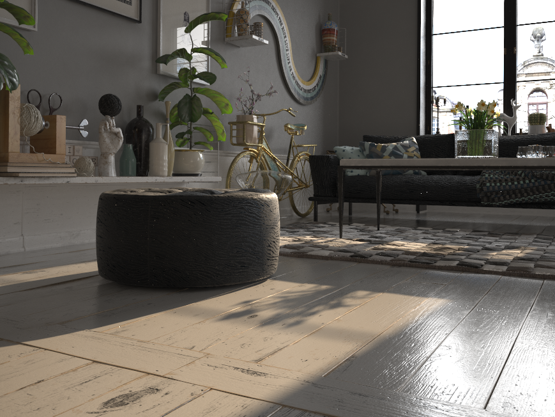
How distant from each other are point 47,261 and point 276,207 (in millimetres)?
1153

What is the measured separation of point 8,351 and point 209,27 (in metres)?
3.41

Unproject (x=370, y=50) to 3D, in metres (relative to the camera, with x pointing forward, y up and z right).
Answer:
(6.35, 1.80, 1.06)

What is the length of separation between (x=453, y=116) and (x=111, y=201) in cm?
3632

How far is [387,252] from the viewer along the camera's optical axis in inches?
113

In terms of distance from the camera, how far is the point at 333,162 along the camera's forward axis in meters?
4.91

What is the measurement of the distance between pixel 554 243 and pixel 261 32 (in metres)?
2.69

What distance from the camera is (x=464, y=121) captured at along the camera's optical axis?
334 centimetres

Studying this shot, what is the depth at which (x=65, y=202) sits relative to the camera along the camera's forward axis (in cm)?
322

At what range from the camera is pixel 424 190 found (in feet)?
14.5

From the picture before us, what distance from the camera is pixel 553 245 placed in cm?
329

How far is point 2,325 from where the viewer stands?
1.54 metres

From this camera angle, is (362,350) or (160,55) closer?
(362,350)

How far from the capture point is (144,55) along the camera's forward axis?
12.2ft

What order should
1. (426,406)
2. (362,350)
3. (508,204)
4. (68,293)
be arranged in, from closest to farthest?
(426,406)
(362,350)
(68,293)
(508,204)

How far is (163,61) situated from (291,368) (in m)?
2.84

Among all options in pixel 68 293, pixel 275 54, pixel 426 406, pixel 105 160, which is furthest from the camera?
pixel 275 54

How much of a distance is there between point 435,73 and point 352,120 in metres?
32.2

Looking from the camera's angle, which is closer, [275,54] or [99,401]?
[99,401]

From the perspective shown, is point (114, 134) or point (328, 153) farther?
point (328, 153)

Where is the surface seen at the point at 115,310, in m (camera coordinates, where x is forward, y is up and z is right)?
(1.72, -0.30, -0.49)

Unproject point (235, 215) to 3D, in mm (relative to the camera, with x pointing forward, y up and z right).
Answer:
(2021, -23, -150)

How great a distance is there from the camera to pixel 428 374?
3.95 ft
